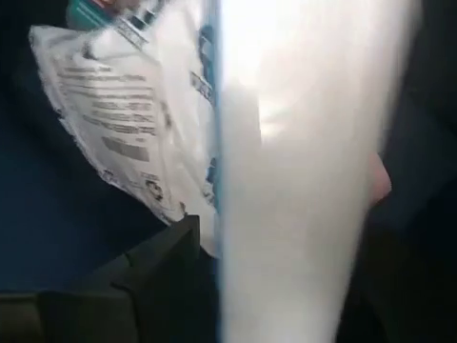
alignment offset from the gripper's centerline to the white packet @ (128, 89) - 6.4cm to the left and 4.3cm up
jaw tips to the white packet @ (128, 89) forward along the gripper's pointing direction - 4.7cm
